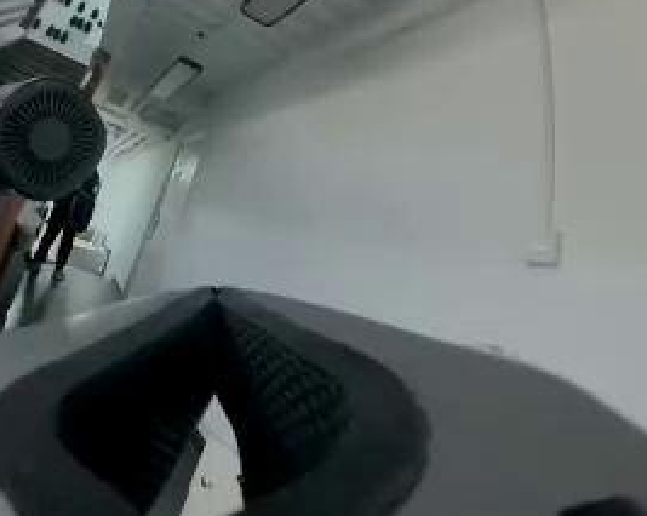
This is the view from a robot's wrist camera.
What is the range offset of pixel (204, 27) behind pixel (371, 32)? Approximately 1.9 feet.
Give me the range from the camera to pixel (415, 47). Approximately 5.0 feet.
Where along the depth axis is pixel (262, 204), counting from the camera? Approximately 7.6 feet.
